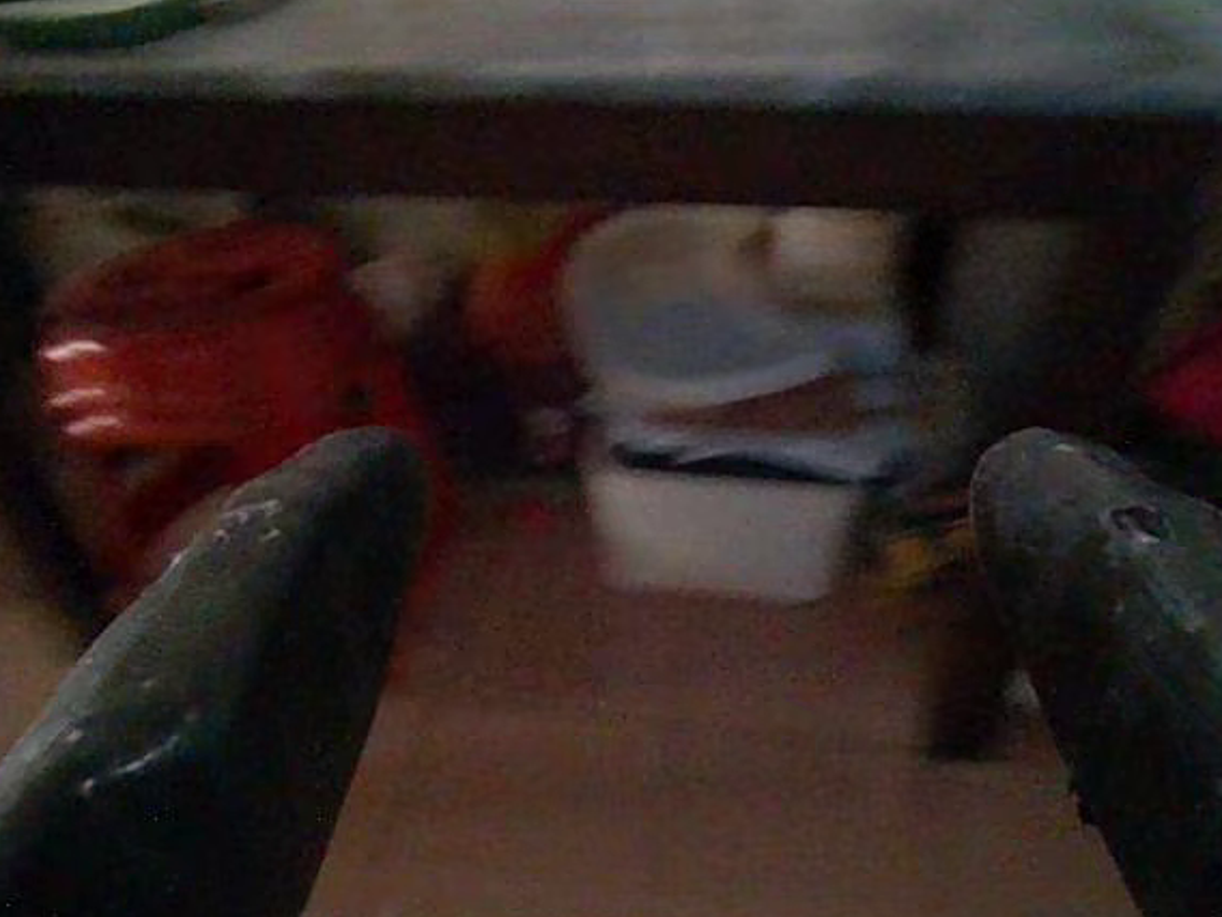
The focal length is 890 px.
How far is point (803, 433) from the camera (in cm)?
93.7
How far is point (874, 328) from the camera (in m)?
1.048
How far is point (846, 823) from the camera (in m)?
0.858
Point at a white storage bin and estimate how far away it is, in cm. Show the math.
Pixel: (683, 532)
Opposite edges: (591, 514), (847, 553)
Apparent span = sqrt((847 - 591)^2 + (553 - 514)^2) = 259 px
True span ≈ 29.5 cm
Depth = focal length * true span / apparent span = 890 * 29.5 / 259 = 101.4 cm
